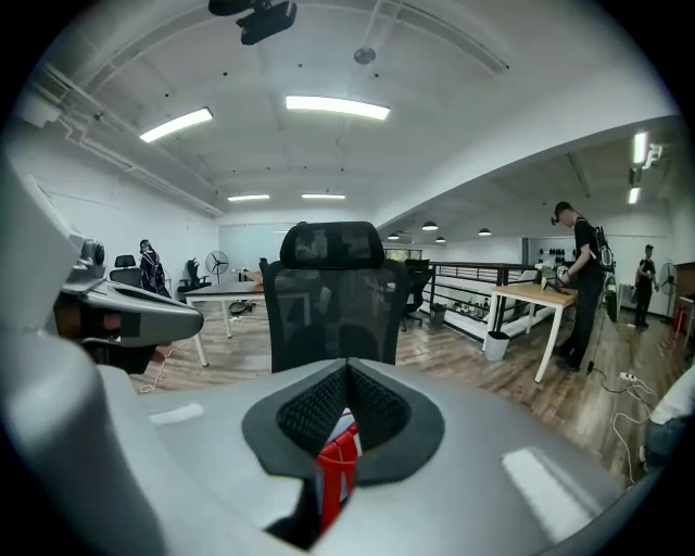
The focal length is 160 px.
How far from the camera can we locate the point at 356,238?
55.0cm

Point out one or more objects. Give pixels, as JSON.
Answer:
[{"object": "red strap", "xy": [337, 466]}]

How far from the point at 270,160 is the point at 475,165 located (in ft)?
14.530

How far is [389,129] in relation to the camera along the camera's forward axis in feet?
8.430

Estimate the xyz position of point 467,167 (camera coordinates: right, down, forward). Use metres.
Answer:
(1.693, -1.563, 1.747)

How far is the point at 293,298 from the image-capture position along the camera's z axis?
563mm

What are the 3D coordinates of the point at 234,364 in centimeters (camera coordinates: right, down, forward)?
(-115.2, 87.3, 137.3)

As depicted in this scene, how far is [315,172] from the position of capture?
4.315m

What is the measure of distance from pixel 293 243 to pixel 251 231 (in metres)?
5.532

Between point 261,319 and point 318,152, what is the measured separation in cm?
396.0

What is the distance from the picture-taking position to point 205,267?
430.1cm

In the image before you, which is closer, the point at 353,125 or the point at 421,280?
the point at 421,280

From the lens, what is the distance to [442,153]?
2139 millimetres

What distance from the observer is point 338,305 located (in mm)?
557

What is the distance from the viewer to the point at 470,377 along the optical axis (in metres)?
1.137

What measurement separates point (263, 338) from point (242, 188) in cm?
504.8

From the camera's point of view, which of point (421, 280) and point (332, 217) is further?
point (332, 217)

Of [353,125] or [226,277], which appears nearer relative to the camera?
[353,125]
